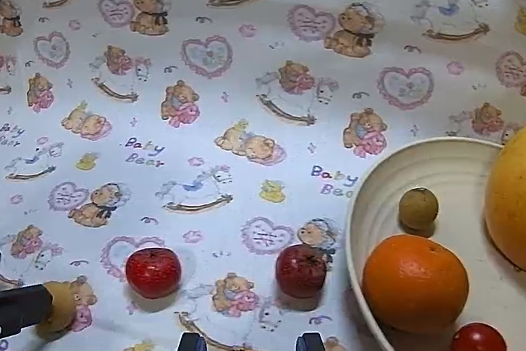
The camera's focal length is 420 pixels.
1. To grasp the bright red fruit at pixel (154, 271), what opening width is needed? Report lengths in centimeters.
Around 2.7 centimeters, I'd say.
